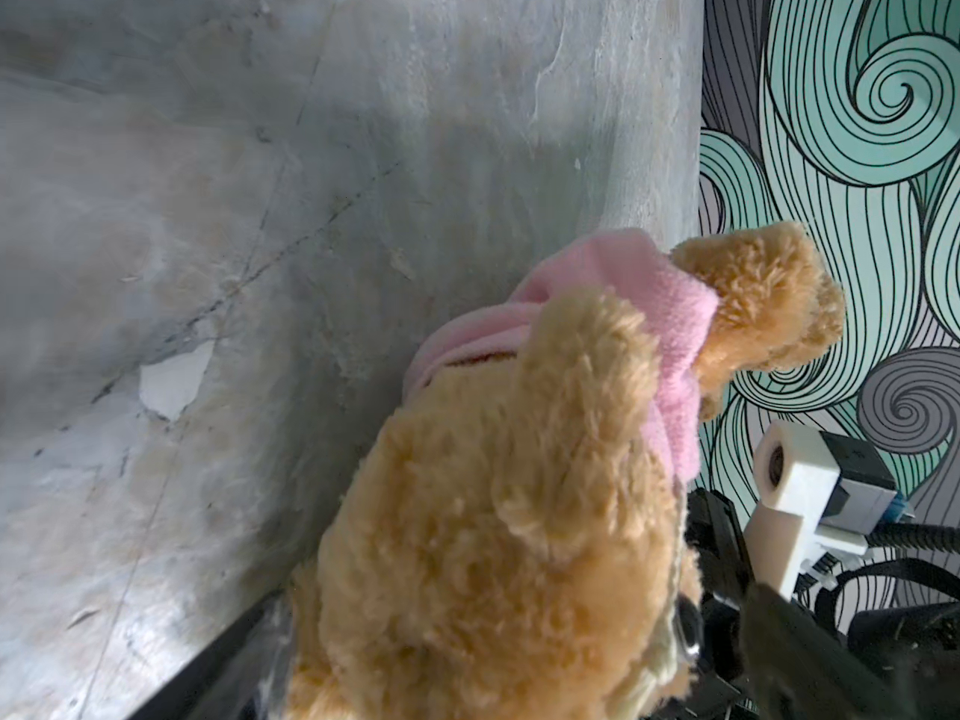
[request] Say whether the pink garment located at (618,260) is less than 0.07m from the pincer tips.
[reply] no
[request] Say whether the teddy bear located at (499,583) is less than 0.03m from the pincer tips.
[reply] yes
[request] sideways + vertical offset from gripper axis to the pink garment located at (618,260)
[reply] 0.034m to the right, 0.031m up
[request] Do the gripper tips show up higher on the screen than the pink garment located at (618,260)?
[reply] no
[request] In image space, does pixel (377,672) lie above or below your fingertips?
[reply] below
